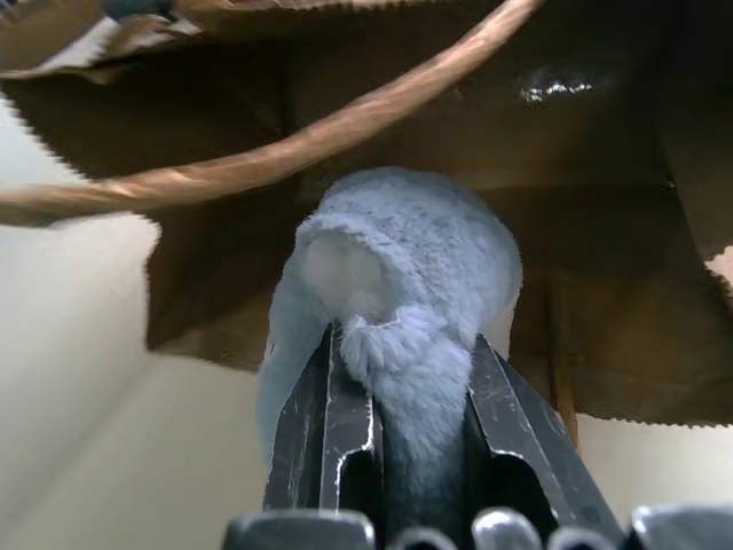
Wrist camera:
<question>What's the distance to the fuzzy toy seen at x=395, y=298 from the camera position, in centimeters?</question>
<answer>Close to 7.0 cm.</answer>
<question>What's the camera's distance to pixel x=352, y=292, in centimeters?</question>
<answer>Looks like 7.5 cm.</answer>
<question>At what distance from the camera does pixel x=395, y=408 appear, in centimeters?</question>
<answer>Depth: 6.2 cm.</answer>
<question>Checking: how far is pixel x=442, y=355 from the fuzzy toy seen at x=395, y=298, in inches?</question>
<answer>Looks like 0.4 in.</answer>
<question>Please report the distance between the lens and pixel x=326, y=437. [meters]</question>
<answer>Roughly 0.058 m.</answer>
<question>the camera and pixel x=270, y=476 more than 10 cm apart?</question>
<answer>no</answer>
